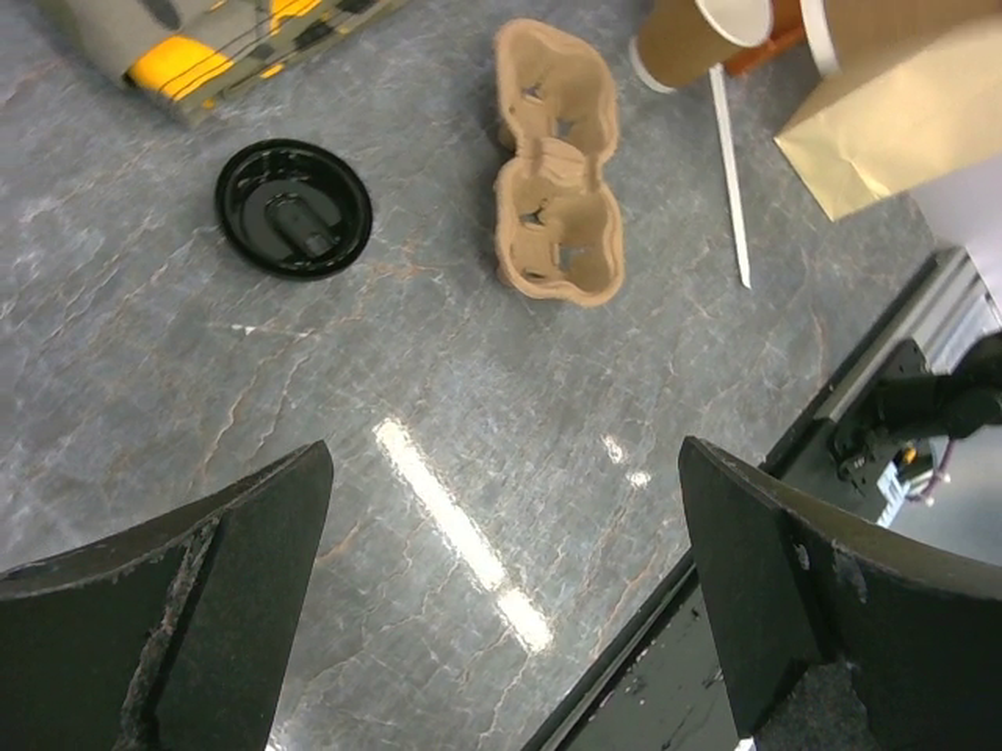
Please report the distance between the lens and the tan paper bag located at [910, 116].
It's 536 mm away.

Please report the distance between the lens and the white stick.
It's 594 mm away.

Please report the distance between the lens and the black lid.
It's 376 mm away.

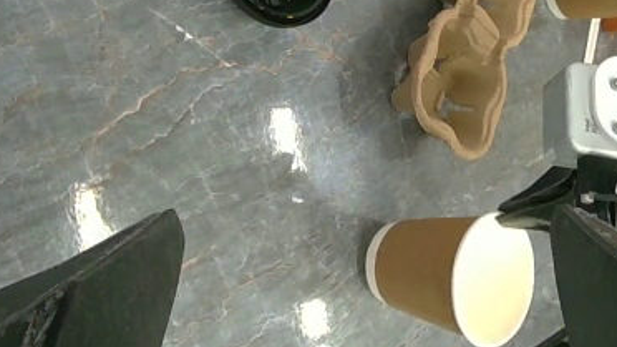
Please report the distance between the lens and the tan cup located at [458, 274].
It's 402 mm away.

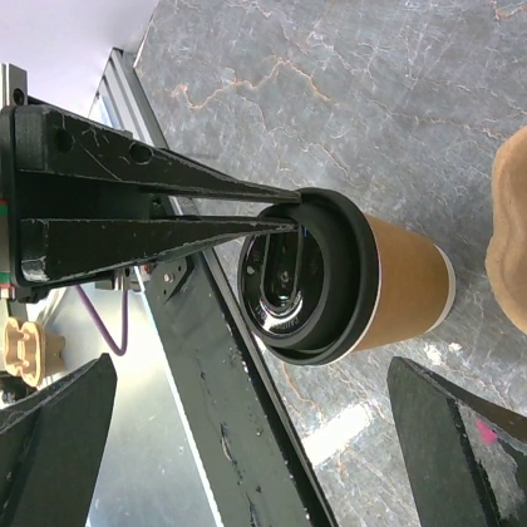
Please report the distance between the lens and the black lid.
It's 229 mm away.

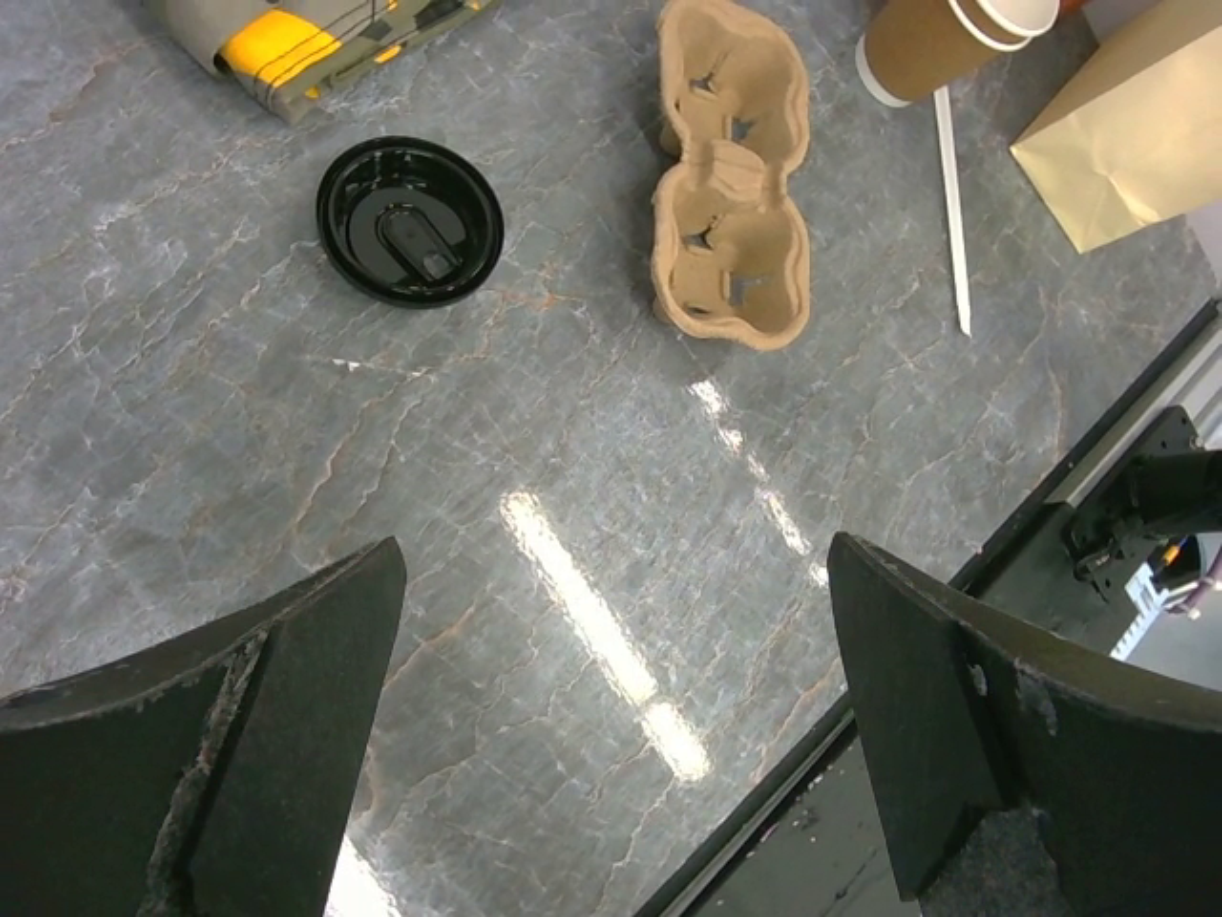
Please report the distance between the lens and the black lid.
It's 383 mm away.

